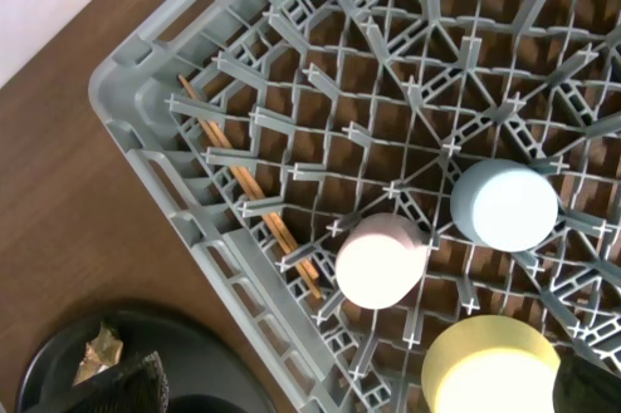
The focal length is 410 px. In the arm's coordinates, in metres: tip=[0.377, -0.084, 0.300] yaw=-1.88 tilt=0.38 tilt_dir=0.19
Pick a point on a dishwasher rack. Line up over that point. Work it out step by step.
Dishwasher rack: pixel (147, 75)
Going straight down, the gripper lands at: (412, 244)
Offset right in the image ≈ -0.240 m
Offset up in the image ≈ 0.142 m
Image right, in the arm's axes = (cos(yaw), sin(yaw)) = (cos(-1.88), sin(-1.88)) = (-0.304, -0.953)
Image up, in the arm's axes = (-sin(yaw), cos(yaw)) = (0.953, -0.304)
Move = offset right × image right + offset up × image up = -0.240 × (-0.304, -0.953) + 0.142 × (0.953, -0.304) = (0.208, 0.186) m
New position = tip + move = (0.377, -0.084) + (0.208, 0.186) = (0.585, 0.102) m
Distance to move = √(0.208² + 0.186²) = 0.279 m
Lined up before the move (within 0.02 m)? 0.279 ≥ 0.02, so no
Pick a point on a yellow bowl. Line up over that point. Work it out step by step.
Yellow bowl: pixel (487, 384)
Going straight down, the gripper lands at: (412, 244)
Offset right in the image ≈ 0.058 m
Offset up in the image ≈ -0.105 m
Image right, in the arm's axes = (cos(yaw), sin(yaw)) = (cos(-1.88), sin(-1.88)) = (-0.304, -0.953)
Image up, in the arm's axes = (-sin(yaw), cos(yaw)) = (0.953, -0.304)
Move = offset right × image right + offset up × image up = 0.058 × (-0.304, -0.953) + (-0.105) × (0.953, -0.304) = (-0.118, -0.023) m
New position = tip + move = (0.377, -0.084) + (-0.118, -0.023) = (0.259, -0.107) m
Distance to move = √((-0.118)² + (-0.023)²) = 0.120 m
Lined up before the move (within 0.02 m)? 0.120 ≥ 0.02, so no
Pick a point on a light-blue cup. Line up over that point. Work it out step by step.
Light-blue cup: pixel (503, 205)
Going straight down, the gripper lands at: (412, 244)
Offset right in the image ≈ 0.061 m
Offset up in the image ≈ 0.031 m
Image right, in the arm's axes = (cos(yaw), sin(yaw)) = (cos(-1.88), sin(-1.88)) = (-0.304, -0.953)
Image up, in the arm's axes = (-sin(yaw), cos(yaw)) = (0.953, -0.304)
Move = offset right × image right + offset up × image up = 0.061 × (-0.304, -0.953) + 0.031 × (0.953, -0.304) = (0.011, -0.068) m
New position = tip + move = (0.377, -0.084) + (0.011, -0.068) = (0.388, -0.152) m
Distance to move = √(0.011² + (-0.068)²) = 0.069 m
Lined up before the move (within 0.02 m)? 0.069 ≥ 0.02, so no
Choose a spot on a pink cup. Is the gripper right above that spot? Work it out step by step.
Pink cup: pixel (380, 261)
Going straight down, the gripper lands at: (412, 244)
Offset right in the image ≈ -0.023 m
Offset up in the image ≈ -0.011 m
Image right, in the arm's axes = (cos(yaw), sin(yaw)) = (cos(-1.88), sin(-1.88)) = (-0.304, -0.953)
Image up, in the arm's axes = (-sin(yaw), cos(yaw)) = (0.953, -0.304)
Move = offset right × image right + offset up × image up = -0.023 × (-0.304, -0.953) + (-0.011) × (0.953, -0.304) = (-0.003, 0.025) m
New position = tip + move = (0.377, -0.084) + (-0.003, 0.025) = (0.374, -0.059) m
Distance to move = √((-0.003)² + 0.025²) = 0.025 m
Lined up (within 0.02 m)? 0.025 ≥ 0.02, so no
